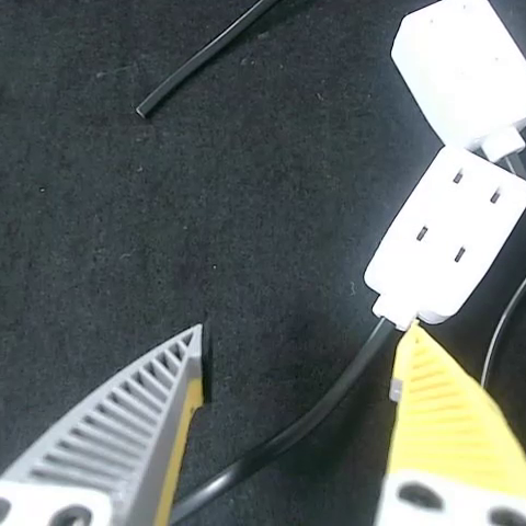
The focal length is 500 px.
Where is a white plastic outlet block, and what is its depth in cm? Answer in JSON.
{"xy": [443, 241], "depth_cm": 14.9}
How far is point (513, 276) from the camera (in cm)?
16.2
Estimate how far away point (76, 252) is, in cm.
18.3
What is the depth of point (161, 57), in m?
0.204
